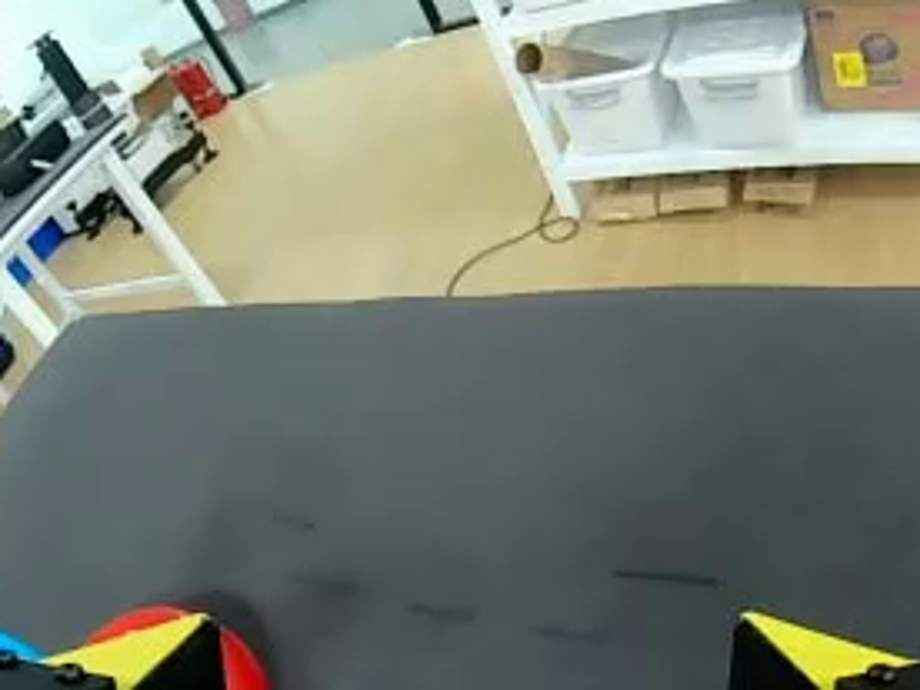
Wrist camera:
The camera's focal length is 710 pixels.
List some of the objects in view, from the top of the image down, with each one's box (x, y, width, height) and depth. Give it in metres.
- white plastic storage bin: [663, 3, 144, 147], 1.265 m
- white plastic storage bin: [537, 17, 143, 136], 1.461 m

